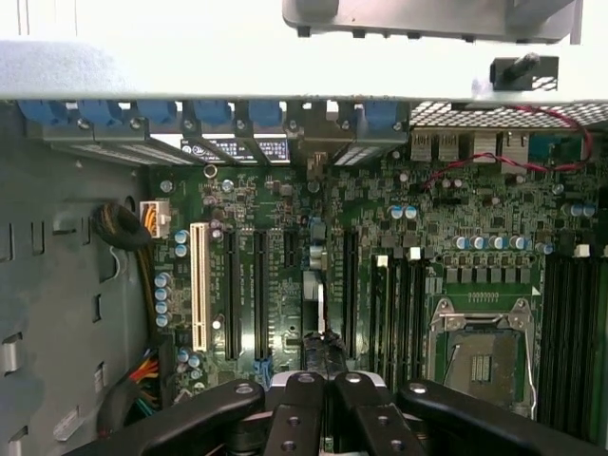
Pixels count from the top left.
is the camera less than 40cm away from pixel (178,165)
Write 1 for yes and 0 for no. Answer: 1
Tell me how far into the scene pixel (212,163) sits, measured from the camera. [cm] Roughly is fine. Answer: The camera is 25cm from pixel (212,163).
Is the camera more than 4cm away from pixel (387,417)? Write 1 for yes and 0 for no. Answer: 1
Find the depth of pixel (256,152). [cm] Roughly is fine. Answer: Around 19cm.
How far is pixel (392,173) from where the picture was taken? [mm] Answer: Around 256mm.
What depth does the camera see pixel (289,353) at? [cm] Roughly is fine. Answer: I'd estimate 26cm.
